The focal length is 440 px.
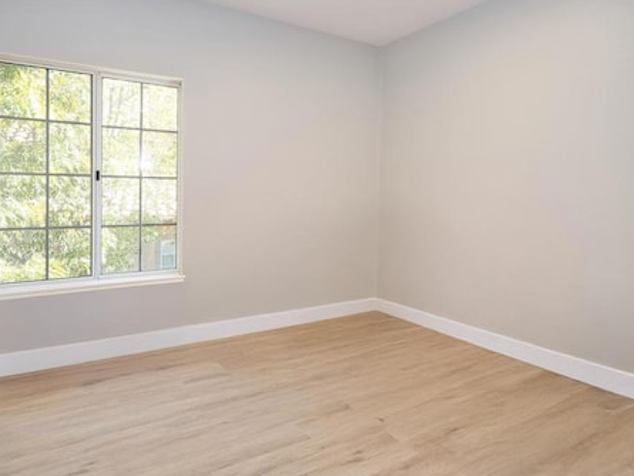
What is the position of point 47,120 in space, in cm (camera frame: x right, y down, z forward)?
(-199, -87, 317)

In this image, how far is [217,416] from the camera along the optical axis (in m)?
2.59

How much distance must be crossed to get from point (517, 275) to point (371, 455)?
6.52ft

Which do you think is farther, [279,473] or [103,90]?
[103,90]

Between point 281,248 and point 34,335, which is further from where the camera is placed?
point 281,248

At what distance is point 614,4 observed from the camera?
281 cm

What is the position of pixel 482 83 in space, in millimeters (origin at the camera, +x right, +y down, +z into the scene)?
(1398, -1316, 3670)

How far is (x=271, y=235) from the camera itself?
4.19 m

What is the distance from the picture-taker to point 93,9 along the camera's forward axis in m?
3.18

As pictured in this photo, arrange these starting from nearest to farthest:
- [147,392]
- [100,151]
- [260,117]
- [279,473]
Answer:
[279,473] < [147,392] < [100,151] < [260,117]

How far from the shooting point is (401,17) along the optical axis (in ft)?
12.9

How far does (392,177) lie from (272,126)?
1415 millimetres

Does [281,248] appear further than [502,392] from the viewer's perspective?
Yes

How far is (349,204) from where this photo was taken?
15.4 ft

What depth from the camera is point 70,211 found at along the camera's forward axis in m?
3.31

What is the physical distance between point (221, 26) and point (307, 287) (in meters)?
2.57

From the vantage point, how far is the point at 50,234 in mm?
3251

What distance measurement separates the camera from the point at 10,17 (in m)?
2.90

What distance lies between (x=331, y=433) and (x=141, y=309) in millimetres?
1927

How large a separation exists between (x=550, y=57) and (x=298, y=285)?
2892mm

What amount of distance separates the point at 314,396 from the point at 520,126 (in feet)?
8.29

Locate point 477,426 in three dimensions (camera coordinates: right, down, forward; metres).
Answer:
(0.89, 1.03, 2.51)

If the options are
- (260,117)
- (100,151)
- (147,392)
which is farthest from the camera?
(260,117)
